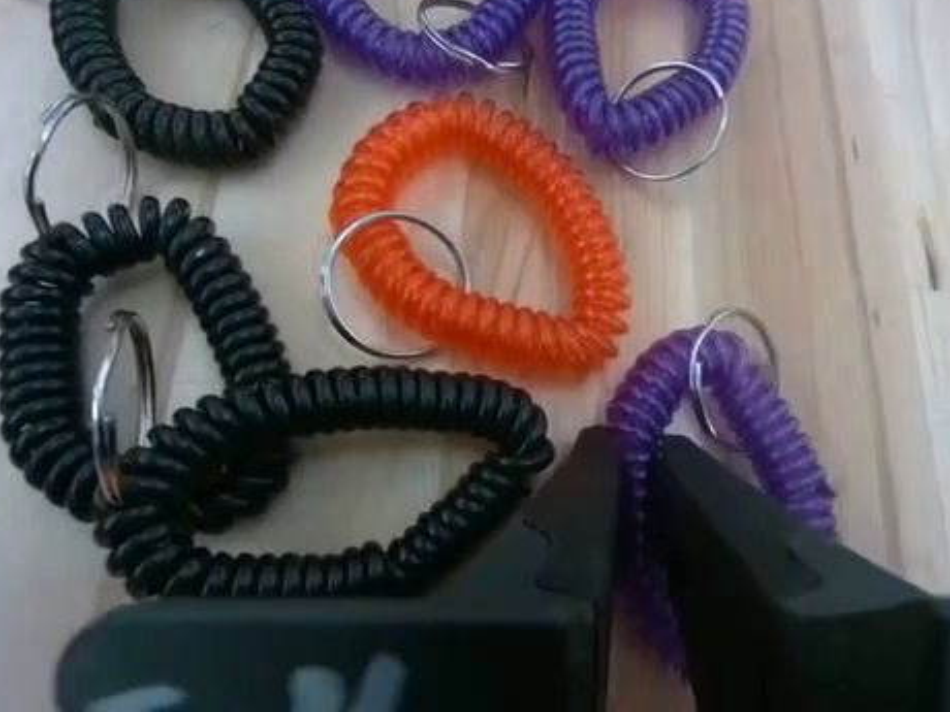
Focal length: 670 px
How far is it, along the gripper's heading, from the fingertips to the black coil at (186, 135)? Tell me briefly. 0.6 centimeters ahead.
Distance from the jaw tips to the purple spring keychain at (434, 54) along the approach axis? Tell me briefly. 2.3 centimeters more.
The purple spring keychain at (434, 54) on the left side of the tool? Yes
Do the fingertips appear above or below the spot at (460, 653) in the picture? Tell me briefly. The fingertips appear above the spot at (460, 653) in the picture.
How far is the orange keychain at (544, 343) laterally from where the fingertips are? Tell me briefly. Estimate: 1.4 centimeters to the left.
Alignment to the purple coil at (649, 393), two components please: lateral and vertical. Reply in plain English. Needs 0.1 centimeters to the right and 1.6 centimeters up to point at the purple coil at (649, 393).
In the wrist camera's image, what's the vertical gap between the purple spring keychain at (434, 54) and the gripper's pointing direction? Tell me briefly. It's 6.2 centimeters up.
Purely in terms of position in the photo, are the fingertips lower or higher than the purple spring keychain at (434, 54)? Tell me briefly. The fingertips are lower in the photo.
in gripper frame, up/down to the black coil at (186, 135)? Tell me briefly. Moving 5.0 centimeters up aligns it.
